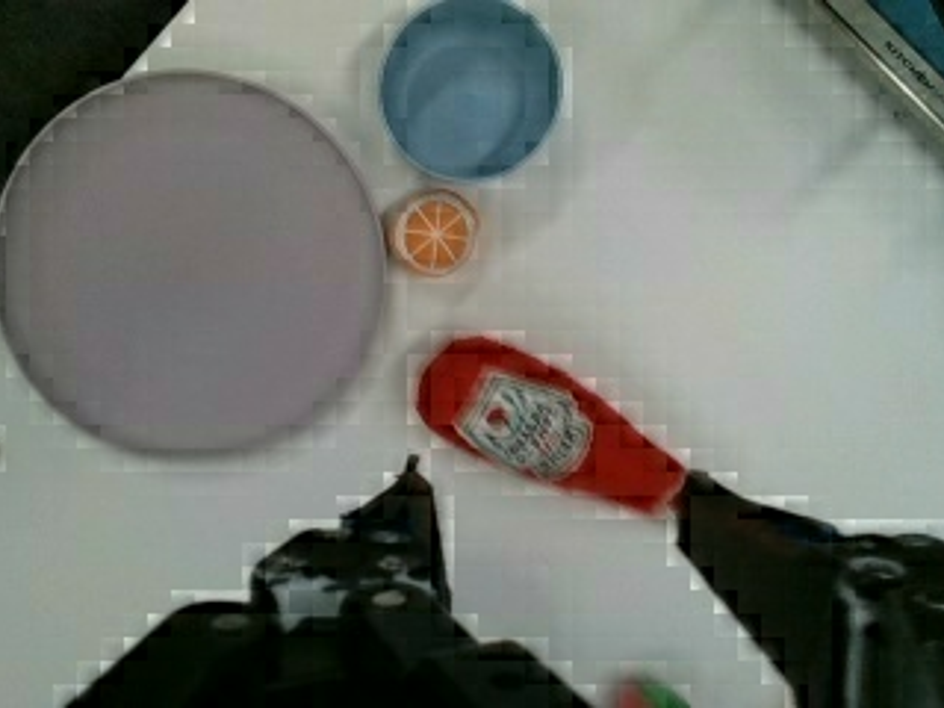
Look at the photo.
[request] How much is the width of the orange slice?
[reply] 48 mm
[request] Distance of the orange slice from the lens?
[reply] 565 mm
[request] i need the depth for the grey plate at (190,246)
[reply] 552 mm
